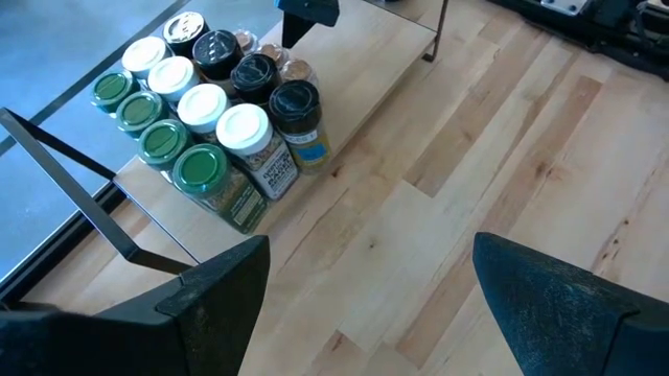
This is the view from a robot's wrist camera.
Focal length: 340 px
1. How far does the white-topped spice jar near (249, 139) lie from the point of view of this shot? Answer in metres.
0.274 metres
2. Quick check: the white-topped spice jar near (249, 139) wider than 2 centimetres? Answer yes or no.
Yes
